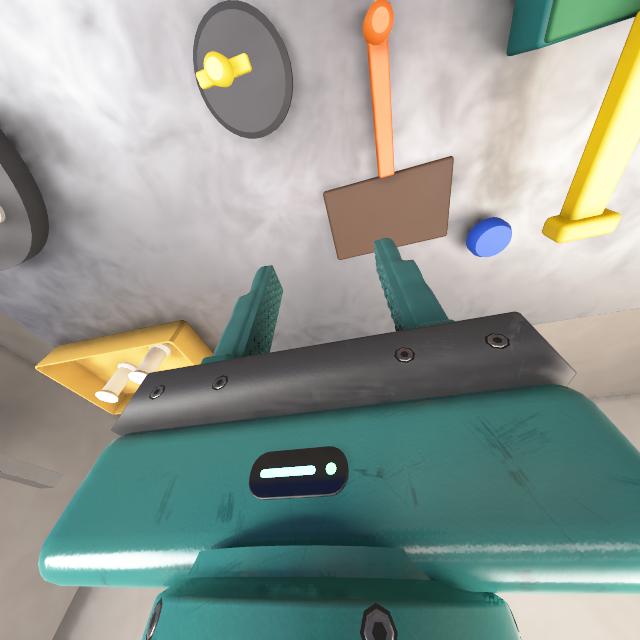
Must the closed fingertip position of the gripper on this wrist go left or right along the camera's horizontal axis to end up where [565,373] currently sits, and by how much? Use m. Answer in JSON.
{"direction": "right", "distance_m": 0.044}

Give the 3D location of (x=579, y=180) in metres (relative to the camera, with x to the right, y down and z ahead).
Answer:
(0.258, -0.139, 0.240)

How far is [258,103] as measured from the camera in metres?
0.25

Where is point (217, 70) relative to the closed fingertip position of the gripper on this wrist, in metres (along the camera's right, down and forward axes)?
(-0.078, -0.149, 0.027)

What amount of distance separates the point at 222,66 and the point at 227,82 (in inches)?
0.40

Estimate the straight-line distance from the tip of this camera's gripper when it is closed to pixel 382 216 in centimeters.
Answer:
22.4

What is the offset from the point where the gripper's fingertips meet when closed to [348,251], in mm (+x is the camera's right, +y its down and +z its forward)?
(40, -70, 213)

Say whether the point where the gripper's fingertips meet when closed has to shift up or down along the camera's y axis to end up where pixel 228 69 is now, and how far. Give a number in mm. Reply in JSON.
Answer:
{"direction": "up", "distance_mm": 153}

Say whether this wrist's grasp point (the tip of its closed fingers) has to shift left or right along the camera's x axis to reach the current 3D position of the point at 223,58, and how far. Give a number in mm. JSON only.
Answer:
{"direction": "left", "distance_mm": 73}

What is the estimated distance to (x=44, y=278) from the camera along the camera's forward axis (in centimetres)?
41.0

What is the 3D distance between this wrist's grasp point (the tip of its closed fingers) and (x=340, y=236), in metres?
0.22

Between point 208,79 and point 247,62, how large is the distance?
0.112ft

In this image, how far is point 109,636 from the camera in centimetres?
164.6

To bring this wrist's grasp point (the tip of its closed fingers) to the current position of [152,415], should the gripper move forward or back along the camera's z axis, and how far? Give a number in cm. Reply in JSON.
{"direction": "back", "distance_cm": 8.4}

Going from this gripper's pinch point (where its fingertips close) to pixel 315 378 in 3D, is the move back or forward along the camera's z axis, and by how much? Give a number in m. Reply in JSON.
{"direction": "back", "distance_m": 0.088}

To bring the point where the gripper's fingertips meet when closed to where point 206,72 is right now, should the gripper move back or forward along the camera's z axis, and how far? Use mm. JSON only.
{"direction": "forward", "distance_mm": 29}

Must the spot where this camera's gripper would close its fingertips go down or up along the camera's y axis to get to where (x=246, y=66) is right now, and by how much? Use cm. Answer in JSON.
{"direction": "up", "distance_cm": 16.4}

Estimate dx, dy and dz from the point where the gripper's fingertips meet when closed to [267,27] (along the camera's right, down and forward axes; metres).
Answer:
(-0.050, -0.227, 0.065)

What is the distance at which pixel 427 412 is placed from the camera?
0.155 ft
